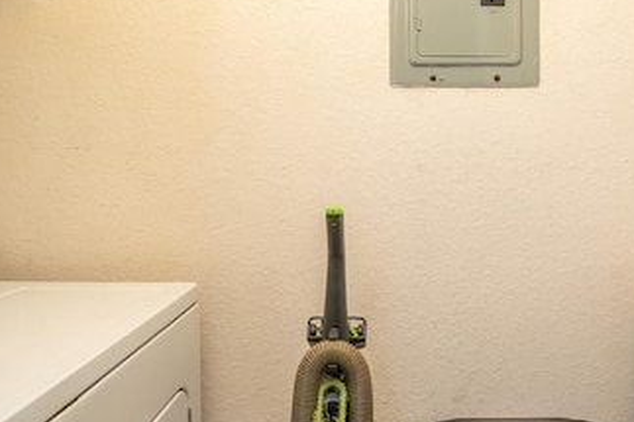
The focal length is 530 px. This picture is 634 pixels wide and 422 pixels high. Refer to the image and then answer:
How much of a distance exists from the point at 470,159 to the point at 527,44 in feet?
0.99

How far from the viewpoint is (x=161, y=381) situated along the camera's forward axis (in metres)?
1.05

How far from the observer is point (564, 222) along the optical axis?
121 centimetres

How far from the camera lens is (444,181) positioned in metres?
1.23

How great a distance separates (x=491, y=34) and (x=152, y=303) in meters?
0.94

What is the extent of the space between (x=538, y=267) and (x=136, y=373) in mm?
881

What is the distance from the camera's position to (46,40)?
1301 millimetres

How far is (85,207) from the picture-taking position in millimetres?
1332

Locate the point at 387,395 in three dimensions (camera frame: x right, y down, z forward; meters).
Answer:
(0.18, 0.44, 1.29)

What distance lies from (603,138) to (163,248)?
108 cm

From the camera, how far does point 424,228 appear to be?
124cm

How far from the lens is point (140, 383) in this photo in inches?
38.0

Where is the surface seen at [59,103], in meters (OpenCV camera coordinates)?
(-0.60, -0.26, 1.31)

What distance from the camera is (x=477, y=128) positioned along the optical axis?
3.96ft

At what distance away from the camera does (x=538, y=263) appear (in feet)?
4.01

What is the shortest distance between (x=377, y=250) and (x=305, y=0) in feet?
2.01

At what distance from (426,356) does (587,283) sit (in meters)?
0.42

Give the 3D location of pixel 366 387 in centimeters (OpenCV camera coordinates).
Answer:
(11, 35, 108)
